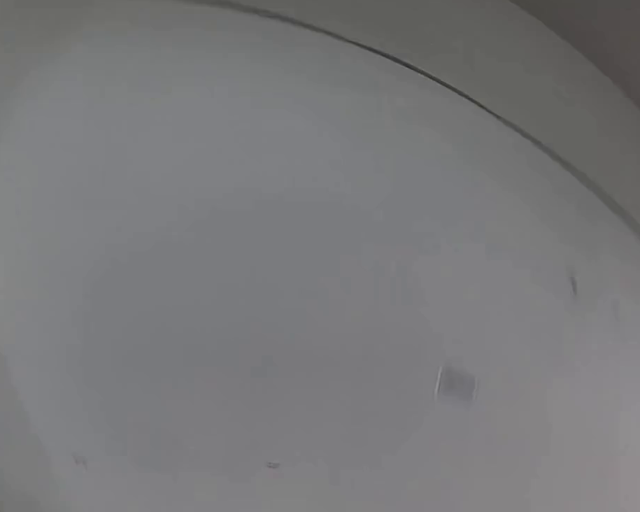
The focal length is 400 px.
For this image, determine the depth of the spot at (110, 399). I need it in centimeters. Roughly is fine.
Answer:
113
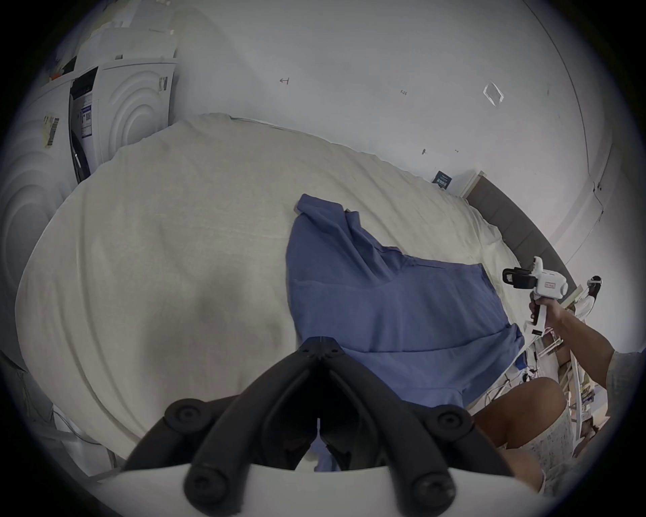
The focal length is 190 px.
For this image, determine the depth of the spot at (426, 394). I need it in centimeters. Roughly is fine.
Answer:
18
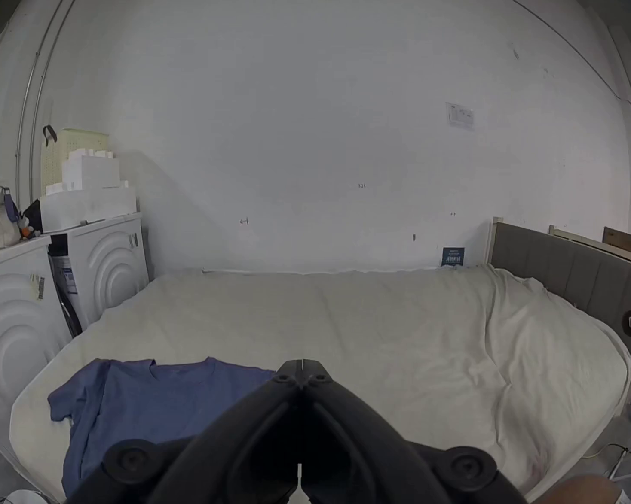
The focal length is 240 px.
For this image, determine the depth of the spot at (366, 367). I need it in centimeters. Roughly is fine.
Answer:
54
